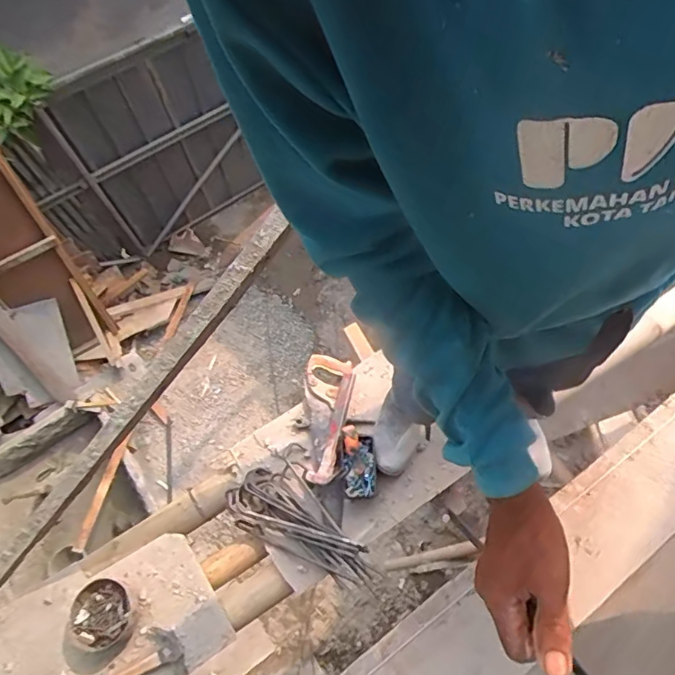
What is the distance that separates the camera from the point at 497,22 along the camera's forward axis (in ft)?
0.59

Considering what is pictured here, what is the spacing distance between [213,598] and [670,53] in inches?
48.38

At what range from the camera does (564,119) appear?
0.682ft

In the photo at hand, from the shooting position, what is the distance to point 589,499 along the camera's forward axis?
53.4cm

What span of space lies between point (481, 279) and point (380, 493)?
0.93 metres

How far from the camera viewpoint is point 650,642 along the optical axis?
0.36 metres

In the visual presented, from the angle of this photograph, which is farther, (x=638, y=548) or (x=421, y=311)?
(x=638, y=548)

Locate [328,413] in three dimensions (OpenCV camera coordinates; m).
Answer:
(-0.023, 0.185, 1.256)

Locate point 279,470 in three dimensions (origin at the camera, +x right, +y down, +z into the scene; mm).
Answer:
(-137, 312, 1210)

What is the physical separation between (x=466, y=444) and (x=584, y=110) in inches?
9.88

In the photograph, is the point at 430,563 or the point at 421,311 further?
the point at 430,563

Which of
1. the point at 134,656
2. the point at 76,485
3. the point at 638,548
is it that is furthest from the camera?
the point at 134,656

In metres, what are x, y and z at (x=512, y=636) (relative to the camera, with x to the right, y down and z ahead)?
(0.129, 0.221, 0.382)

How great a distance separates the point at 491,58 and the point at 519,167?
60mm

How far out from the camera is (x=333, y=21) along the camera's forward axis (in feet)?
0.59

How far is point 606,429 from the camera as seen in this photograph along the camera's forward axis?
2006 millimetres

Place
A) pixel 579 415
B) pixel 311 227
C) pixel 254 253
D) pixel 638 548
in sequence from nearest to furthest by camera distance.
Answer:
pixel 311 227 → pixel 638 548 → pixel 254 253 → pixel 579 415

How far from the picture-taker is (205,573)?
3.795 feet

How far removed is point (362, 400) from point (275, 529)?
36.2 cm

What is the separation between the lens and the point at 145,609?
43.62 inches

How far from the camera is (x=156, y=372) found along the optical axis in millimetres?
893

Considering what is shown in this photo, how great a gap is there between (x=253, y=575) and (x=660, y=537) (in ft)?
2.98

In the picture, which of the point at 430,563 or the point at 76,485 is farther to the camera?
the point at 430,563
